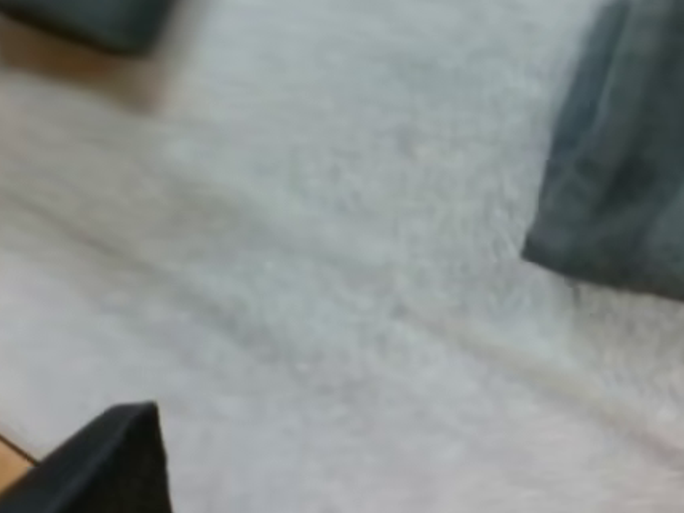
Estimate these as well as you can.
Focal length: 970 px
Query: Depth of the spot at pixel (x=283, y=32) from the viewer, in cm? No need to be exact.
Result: It's about 56 centimeters away.
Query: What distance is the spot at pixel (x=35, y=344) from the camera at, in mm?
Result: About 540 millimeters from the camera.
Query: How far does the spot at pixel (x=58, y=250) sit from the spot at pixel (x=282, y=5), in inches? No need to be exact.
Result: Around 7 inches.
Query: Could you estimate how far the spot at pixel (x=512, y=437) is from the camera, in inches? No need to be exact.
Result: Maybe 17 inches.
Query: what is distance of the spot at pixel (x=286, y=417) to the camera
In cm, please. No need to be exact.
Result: The camera is 48 centimeters from the spot at pixel (x=286, y=417).
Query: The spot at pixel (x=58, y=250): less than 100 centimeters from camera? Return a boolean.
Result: true
